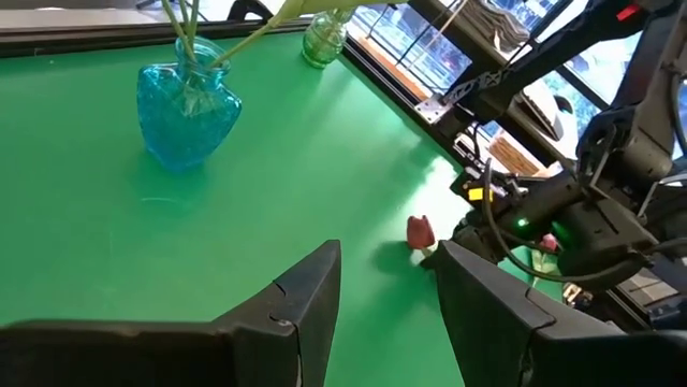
claw alignment to the blue vase at <189, 106>: left: 149 millimetres and up: 26 millimetres
gripper advance to level with the blue vase at <189, 106>: 215 millimetres
